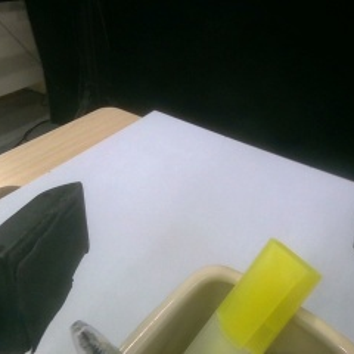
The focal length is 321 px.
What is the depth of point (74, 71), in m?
1.336
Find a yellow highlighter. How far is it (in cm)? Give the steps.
Position in the image: (264, 300)
Opposite edges: (227, 293), (278, 333)
Size in pixels = √((278 - 227)² + (333 - 293)²) = 65 px
Actual size ≈ 2.5 cm
Distance from the camera = focal length · actual size / size in pixels = 321 · 2.5 / 65 = 12.3 cm
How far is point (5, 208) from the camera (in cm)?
31.3
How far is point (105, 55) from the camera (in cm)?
127.2
